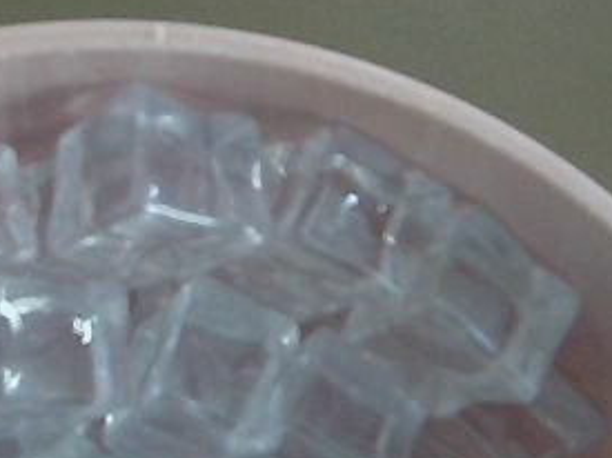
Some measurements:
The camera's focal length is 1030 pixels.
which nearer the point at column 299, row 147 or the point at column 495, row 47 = The point at column 299, row 147.
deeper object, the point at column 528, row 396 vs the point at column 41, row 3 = The point at column 41, row 3.
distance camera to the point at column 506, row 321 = 16 centimeters.
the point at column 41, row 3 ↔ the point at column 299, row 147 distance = 9 centimeters.
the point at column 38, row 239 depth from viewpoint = 15 centimeters.
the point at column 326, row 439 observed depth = 17 centimeters.
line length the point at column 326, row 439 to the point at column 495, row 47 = 11 centimeters.
